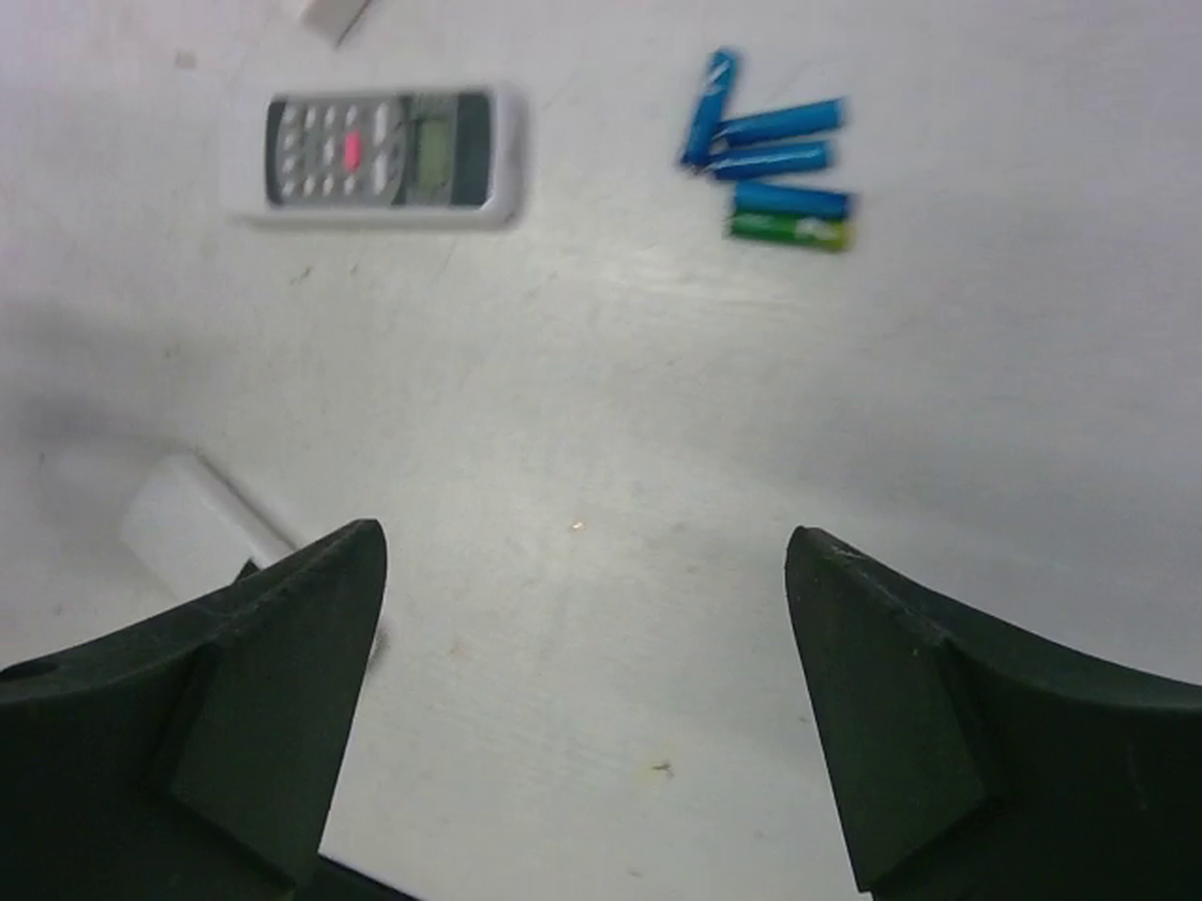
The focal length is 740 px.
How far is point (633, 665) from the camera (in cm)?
30.1
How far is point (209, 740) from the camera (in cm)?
8.2
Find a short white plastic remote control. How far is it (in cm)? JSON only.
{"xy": [427, 158], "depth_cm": 28.2}
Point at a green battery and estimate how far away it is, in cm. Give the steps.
Pixel: (761, 226)
Endpoints: (729, 223), (852, 238)
Span in pixels = √((852 − 729)² + (238 − 223)²) = 124 px
Real span ≈ 4.3 cm
Depth = focal length × real span / span in pixels = 740 × 4.3 / 124 = 25.7 cm
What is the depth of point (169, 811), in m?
0.074
